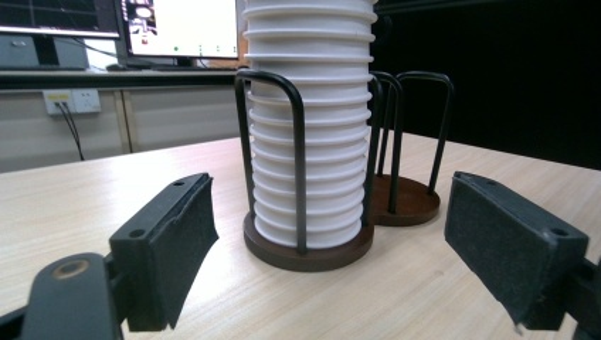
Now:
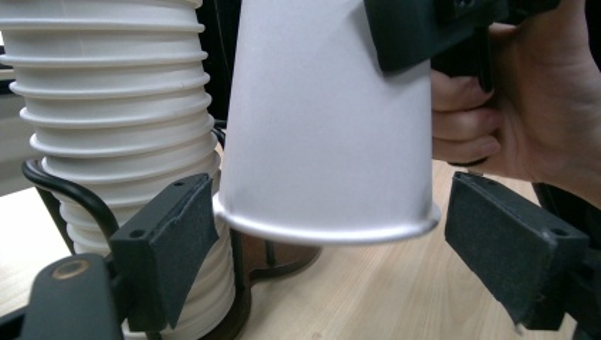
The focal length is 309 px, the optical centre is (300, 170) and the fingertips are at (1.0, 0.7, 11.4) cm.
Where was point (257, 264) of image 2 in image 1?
[379, 210]
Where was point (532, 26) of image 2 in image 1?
out of view
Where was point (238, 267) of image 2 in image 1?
[366, 205]
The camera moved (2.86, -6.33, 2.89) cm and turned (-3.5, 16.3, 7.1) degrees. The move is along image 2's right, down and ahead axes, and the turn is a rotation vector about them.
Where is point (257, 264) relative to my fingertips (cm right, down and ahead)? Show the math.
In image 1: (379, 210)
Lens distortion: small
Corrected for the turn = (379, 210) rotated by (3.5, -16.3, -7.1) degrees = (292, 186)
Shift in y = 186 − 264 = -78 px
Pixels from centre = 186 − 170 = 16 px
Depth = (focal length × move down − pixels from centre × move ahead) ÷ shift = (309 × (-6.33) − 16 × 2.89) ÷ (-78) = (-1955.97 − 46.24) ÷ (-78) = -2002.21 ÷ (-78) = 25.7 cm
Right of the camera = (x − centre x) × depth ÷ focal length = (257 − 300) × 25.7 ÷ 309 = -3.6 cm
Down from the camera = (y − centre y) × depth ÷ focal length = (264 − 170) × 25.7 ÷ 309 = 7.8 cm
Offset = (right, down, depth) − fingertips = (-3.6, 7.8, 25.7) − (1.0, 0.7, 11.4) = (-4.6, 7.1, 14.3) cm
Would closing now pinch that exact spot? no
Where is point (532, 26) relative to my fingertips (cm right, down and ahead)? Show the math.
In image 1: out of view, so can't triangulate
Depth by eye ≈ 13.7 cm
Right of the camera ≈ 10.4 cm
Down from the camera ≈ -6.5 cm
Offset = (right, down, depth) − fingertips = (10.4, -6.5, 13.7) − (1.0, 0.7, 11.4) = (9.4, -7.2, 2.3) cm
Would closing now pinch that exact spot? no
